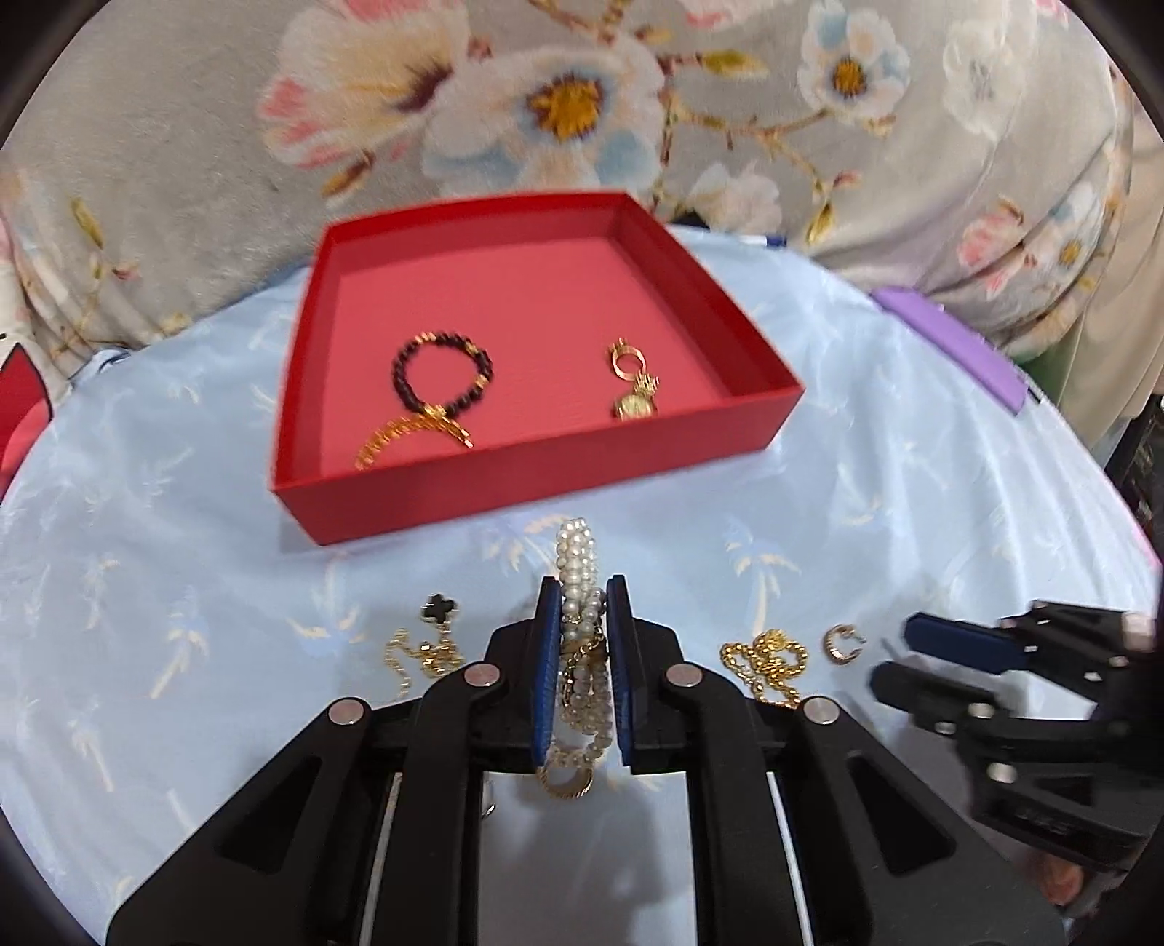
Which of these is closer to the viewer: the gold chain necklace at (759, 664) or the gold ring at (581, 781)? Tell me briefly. The gold ring is closer.
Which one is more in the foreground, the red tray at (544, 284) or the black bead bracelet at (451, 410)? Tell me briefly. The black bead bracelet is closer to the camera.
